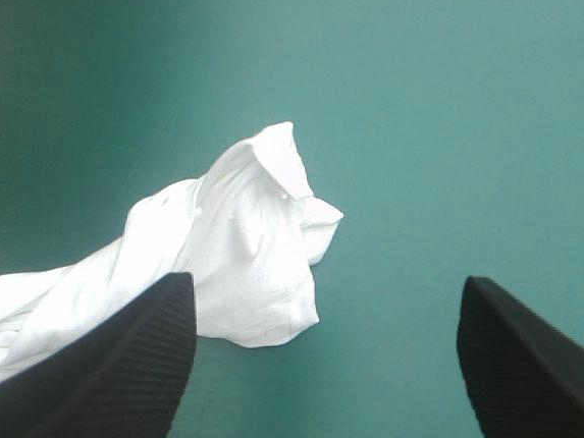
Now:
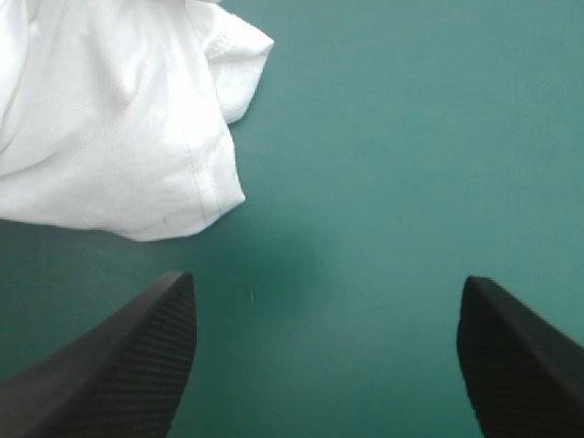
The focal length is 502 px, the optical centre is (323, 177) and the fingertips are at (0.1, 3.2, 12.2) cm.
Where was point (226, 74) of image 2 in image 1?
[311, 235]
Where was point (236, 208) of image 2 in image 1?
[312, 326]
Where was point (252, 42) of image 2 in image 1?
[330, 216]
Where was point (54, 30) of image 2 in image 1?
[213, 216]
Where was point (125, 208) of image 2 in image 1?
[241, 324]
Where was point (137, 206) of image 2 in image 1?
[248, 323]
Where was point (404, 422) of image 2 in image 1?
out of view
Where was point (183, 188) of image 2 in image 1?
[280, 312]
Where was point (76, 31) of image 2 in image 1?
[227, 216]
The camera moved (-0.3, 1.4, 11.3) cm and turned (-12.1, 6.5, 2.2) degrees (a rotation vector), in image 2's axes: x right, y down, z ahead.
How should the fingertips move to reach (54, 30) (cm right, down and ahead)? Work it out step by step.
In image 1: (213, 216)
Lens distortion: small
With the camera's turn undone = (213, 216) rotated by (12.1, -6.5, -2.2) degrees = (150, 114)
Shift in x = 150 - 54 = 96 px
Pixels from centre = 150 - 323 = -173 px
Depth = (focal length · move right - pixels from centre · move ahead) / shift = (502 · (-0.3) - (-173) · 11.3) / 96 = (-150.6 - (-1954.9)) / 96 = 1804.3 / 96 = 18.8 cm
Right of the camera = (x - centre x) · depth / focal length = (54 - 323) · 18.8 / 502 = -10.1 cm
Down from the camera = (y - centre y) · depth / focal length = (30 - 177) · 18.8 / 502 = -5.5 cm
From the fingertips = (right, down, depth) - fingertips = (-10.1, -5.5, 18.8) - (0.1, 3.2, 12.2) = (-10.2, -8.7, 6.6) cm
Between the fingers? no
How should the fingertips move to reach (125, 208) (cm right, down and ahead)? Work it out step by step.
In image 1: (241, 324)
Lens distortion: small
With the camera's turn undone = (241, 324) rotated by (12.1, -6.5, -2.2) degrees = (189, 220)
Shift in x = 189 - 125 = 64 px
Pixels from centre = 189 - 323 = -134 px
Depth = (focal length · move right - pixels from centre · move ahead) / shift = (502 · (-0.3) - (-134) · 11.3) / 64 = (-150.6 - (-1514.2)) / 64 = 1363.6 / 64 = 21.3 cm
Right of the camera = (x - centre x) · depth / focal length = (125 - 323) · 21.3 / 502 = -8.4 cm
Down from the camera = (y - centre y) · depth / focal length = (208 - 177) · 21.3 / 502 = 1.3 cm
From the fingertips = (right, down, depth) - fingertips = (-8.4, 1.3, 21.3) - (0.1, 3.2, 12.2) = (-8.5, -1.9, 9.1) cm
Between the fingers? no
